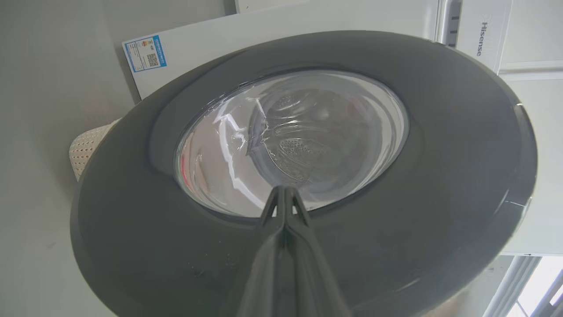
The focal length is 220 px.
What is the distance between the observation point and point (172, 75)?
481 mm

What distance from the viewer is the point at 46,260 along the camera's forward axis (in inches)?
14.62

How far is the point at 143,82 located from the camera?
1.642ft

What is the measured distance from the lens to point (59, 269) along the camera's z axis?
1.288 ft

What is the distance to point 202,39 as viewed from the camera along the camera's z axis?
0.44 m

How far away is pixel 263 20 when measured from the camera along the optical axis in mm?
409

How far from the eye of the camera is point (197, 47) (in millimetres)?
450

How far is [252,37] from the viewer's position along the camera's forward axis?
42.2cm

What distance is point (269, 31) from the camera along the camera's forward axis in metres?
0.41
